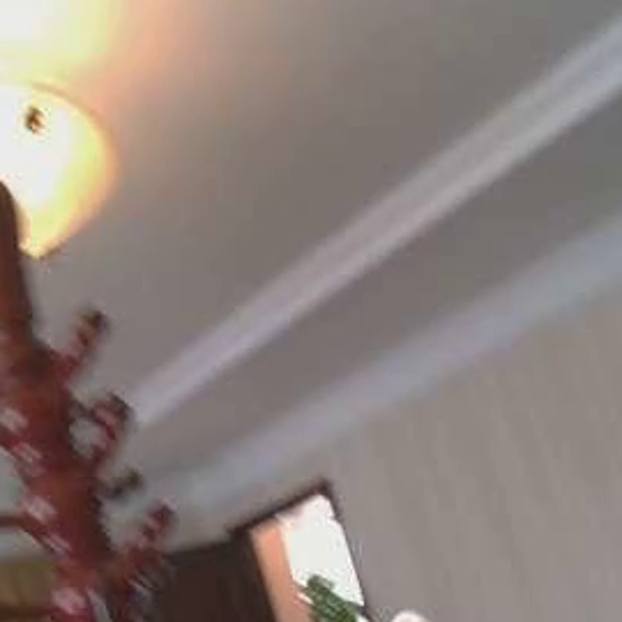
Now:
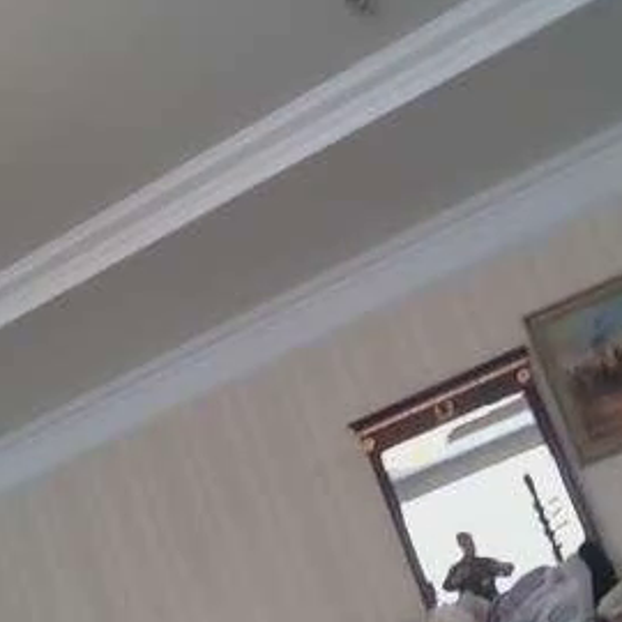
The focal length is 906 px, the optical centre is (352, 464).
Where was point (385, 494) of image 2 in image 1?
out of view
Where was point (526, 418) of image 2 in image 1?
out of view
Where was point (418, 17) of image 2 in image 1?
out of view
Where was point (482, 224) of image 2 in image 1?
out of view
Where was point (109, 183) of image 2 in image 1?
[494, 88]
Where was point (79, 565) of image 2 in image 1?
[472, 468]
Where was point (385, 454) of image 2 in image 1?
out of view
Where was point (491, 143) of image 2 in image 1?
out of view
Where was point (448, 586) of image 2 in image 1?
out of view
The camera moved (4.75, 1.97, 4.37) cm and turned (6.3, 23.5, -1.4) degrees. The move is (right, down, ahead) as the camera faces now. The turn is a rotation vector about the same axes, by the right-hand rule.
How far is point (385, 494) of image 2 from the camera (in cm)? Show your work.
Match in image 1: out of view, so can't triangulate
Depth ≈ 355.1 cm
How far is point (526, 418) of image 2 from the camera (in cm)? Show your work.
Match in image 1: out of view, so can't triangulate
Depth ≈ 339.0 cm
